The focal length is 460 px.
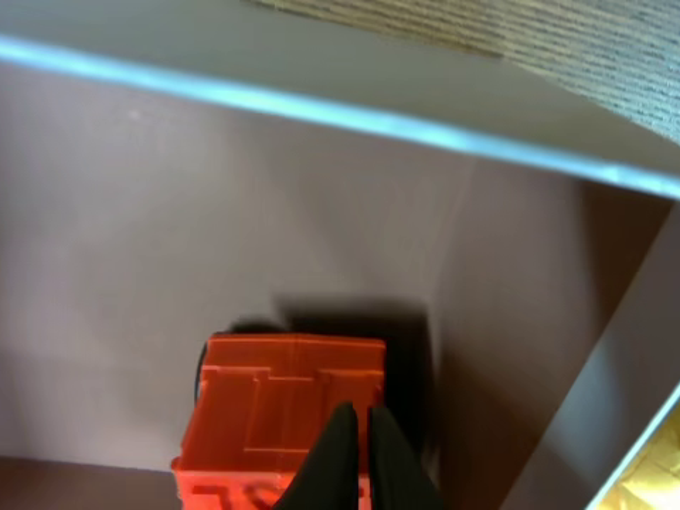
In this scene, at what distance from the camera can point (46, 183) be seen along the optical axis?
0.453 feet

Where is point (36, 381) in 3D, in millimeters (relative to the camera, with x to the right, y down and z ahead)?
(-113, 47, 179)

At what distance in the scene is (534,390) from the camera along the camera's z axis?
83 millimetres

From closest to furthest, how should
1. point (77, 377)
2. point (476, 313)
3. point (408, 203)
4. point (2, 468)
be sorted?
point (476, 313) → point (408, 203) → point (77, 377) → point (2, 468)

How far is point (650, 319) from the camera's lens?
5.5 cm

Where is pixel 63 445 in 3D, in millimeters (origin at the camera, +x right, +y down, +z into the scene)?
(-115, 79, 198)

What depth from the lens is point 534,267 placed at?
0.088 m

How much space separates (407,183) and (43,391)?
0.159 meters

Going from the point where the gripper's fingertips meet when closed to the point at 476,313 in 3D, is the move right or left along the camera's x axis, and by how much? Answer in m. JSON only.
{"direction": "right", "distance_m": 0.029}

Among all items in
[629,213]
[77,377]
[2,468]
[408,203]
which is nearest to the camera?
[629,213]

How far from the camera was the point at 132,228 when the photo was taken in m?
0.145

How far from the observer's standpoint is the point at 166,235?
0.146 meters

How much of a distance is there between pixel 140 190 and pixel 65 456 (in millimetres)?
135

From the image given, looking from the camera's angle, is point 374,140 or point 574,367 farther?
point 374,140

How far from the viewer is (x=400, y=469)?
6.4 centimetres

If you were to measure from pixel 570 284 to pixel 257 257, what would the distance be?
0.324 feet

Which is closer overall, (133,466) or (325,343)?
(325,343)

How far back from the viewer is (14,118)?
0.423 ft

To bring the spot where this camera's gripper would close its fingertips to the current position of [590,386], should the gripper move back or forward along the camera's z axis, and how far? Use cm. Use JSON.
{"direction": "back", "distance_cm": 2.9}

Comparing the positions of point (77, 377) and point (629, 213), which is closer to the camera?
point (629, 213)

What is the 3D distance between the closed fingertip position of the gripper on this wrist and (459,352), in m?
0.043

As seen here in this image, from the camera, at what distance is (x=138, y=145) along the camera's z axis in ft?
0.431

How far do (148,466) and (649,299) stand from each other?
0.211 meters

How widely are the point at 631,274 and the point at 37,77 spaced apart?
5.59 inches

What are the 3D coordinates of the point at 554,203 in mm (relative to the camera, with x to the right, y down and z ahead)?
(39, -9, 81)

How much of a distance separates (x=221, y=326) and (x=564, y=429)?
12.0 centimetres

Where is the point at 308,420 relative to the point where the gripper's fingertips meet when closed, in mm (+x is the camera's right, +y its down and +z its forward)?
(-14, 7, 21)
